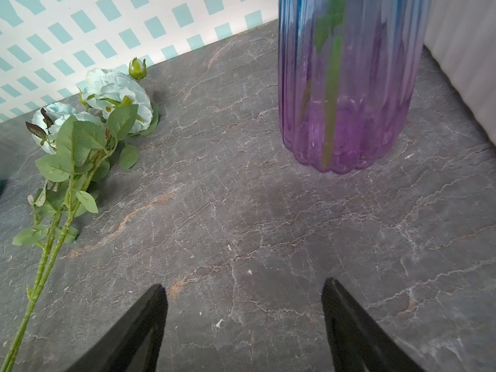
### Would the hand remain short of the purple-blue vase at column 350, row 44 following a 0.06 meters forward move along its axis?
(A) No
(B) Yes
B

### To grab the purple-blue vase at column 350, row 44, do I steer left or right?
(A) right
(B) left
A

